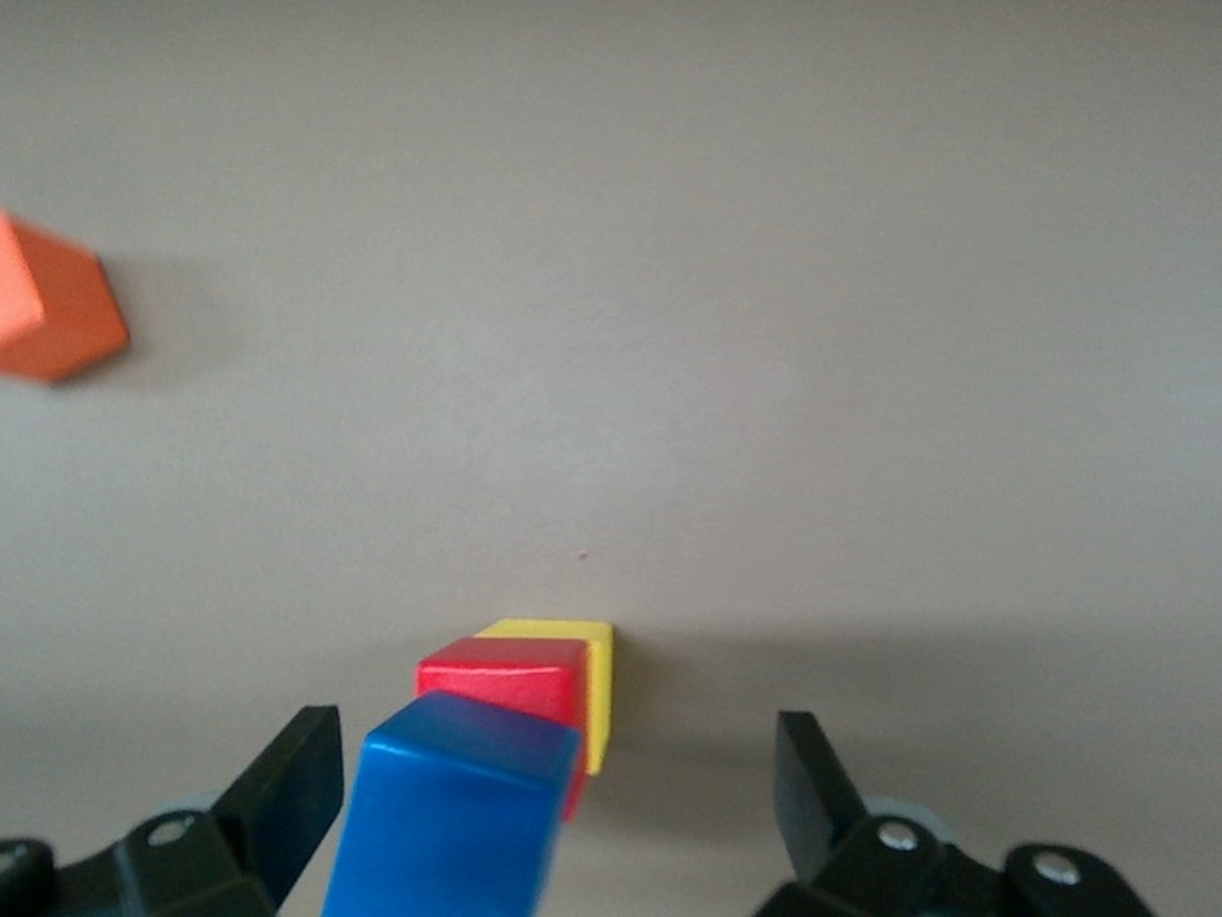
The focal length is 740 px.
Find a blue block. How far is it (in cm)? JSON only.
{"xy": [459, 812], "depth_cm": 17.5}
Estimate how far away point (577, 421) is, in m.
0.331
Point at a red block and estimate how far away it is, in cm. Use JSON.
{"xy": [499, 682], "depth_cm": 22.6}
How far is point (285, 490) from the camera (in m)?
0.342
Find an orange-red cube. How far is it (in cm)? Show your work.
Location: (56, 302)
Edge pixels: (64, 239), (64, 379)
Apparent size = 379 − 239 = 140 px
Actual size ≈ 6.5 cm
Depth = focal length × actual size ÷ apparent size = 740 × 6.5 ÷ 140 = 34.4 cm
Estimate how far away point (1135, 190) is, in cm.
31.5
